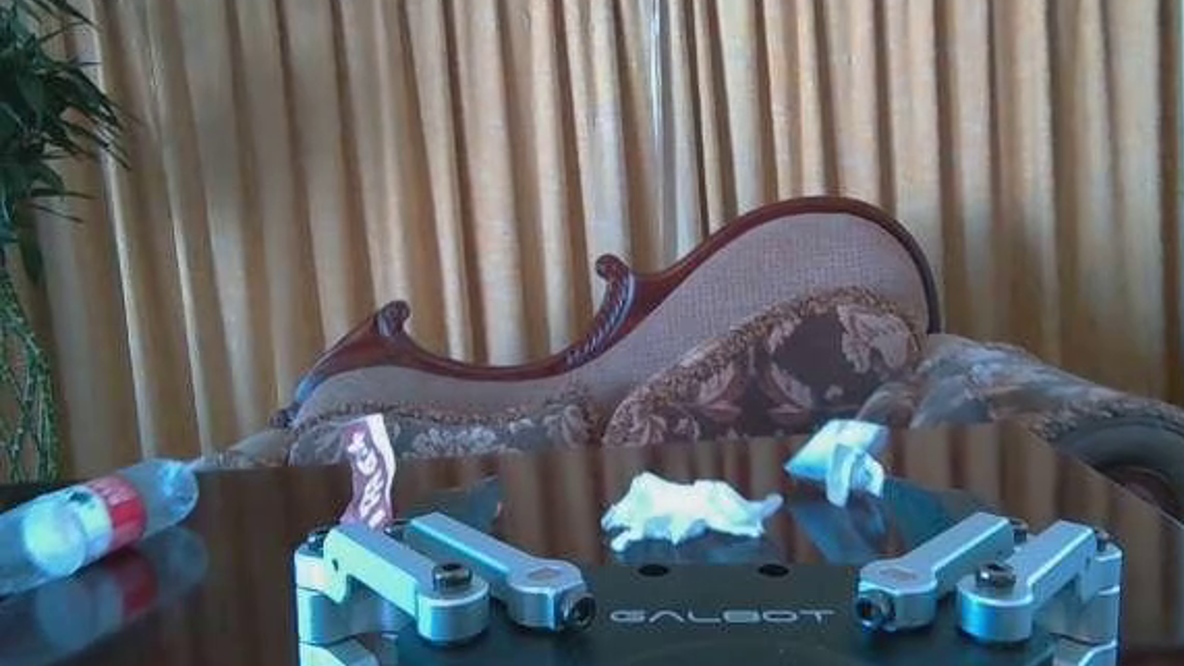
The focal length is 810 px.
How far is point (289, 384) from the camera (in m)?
2.674
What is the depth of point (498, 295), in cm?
259.9
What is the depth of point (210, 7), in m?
2.537
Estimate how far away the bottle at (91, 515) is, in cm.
64.8
